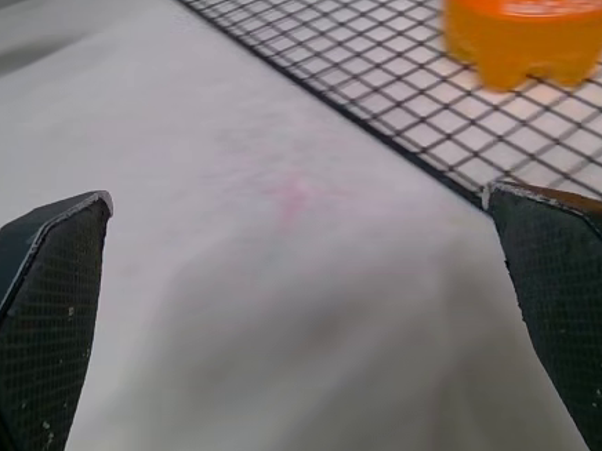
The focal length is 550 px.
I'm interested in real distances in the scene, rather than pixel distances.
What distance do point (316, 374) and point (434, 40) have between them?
0.159 metres

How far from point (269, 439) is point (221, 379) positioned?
0.019 m

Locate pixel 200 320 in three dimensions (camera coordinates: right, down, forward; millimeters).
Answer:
(-28, 26, 151)

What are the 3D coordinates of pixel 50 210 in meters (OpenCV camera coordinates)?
(-0.040, -0.002, 0.084)

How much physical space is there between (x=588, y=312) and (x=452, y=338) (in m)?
0.064

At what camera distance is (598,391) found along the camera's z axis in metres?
0.078

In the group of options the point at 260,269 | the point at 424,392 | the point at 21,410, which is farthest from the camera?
the point at 260,269

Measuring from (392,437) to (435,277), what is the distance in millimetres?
46

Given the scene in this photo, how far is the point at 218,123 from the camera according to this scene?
0.691 feet

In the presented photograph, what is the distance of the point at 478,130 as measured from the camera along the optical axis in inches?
7.73

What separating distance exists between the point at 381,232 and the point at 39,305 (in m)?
0.116

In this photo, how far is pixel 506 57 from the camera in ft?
0.636

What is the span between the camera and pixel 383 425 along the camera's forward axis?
0.130 m

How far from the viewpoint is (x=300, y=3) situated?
0.268 meters

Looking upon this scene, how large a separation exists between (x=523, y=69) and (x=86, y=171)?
164 millimetres

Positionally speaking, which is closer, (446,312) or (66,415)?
(66,415)

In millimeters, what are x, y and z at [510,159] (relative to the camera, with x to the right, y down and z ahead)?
(68, -22, 186)

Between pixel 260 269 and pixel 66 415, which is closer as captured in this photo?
pixel 66 415

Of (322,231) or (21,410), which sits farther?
(322,231)

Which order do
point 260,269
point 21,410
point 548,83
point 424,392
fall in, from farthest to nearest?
point 548,83, point 260,269, point 424,392, point 21,410

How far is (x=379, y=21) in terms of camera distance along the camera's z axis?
24.8 centimetres

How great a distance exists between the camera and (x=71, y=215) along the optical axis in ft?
0.270

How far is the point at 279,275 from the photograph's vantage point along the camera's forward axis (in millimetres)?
160
